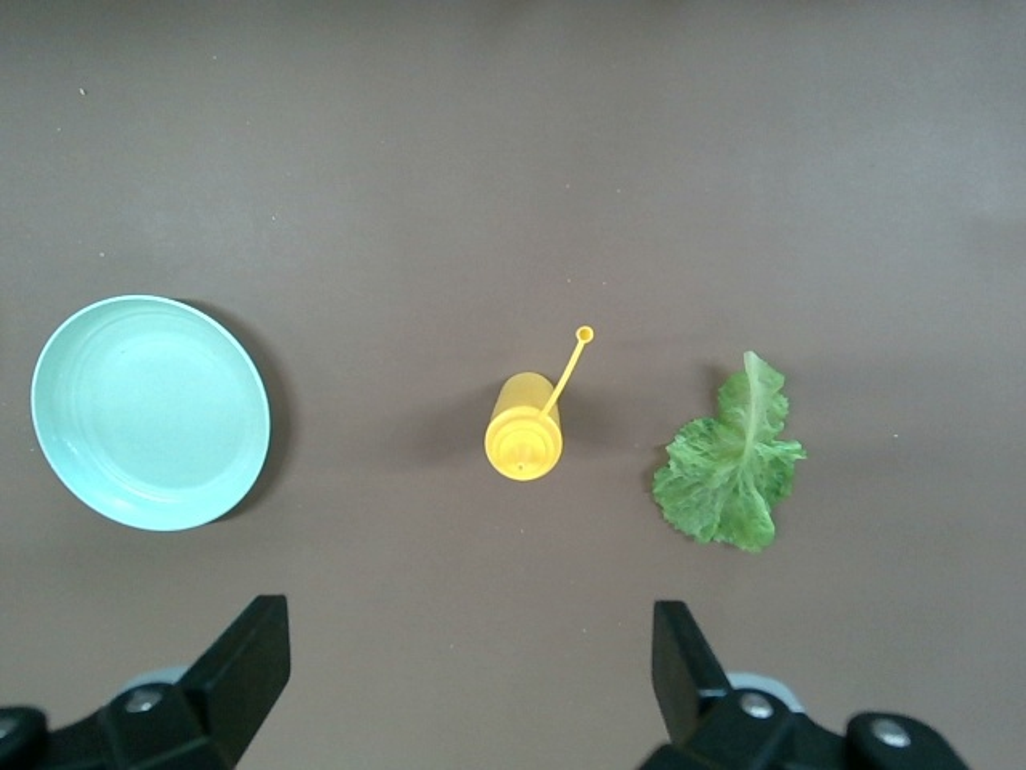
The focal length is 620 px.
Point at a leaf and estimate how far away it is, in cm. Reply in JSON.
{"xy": [728, 472], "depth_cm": 50.7}
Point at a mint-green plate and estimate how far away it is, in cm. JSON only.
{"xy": [151, 416], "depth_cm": 52.7}
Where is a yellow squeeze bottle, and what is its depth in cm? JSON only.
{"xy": [521, 437], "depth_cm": 37.0}
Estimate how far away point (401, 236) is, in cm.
49.9
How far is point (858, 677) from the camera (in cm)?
55.9
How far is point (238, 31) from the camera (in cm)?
47.6
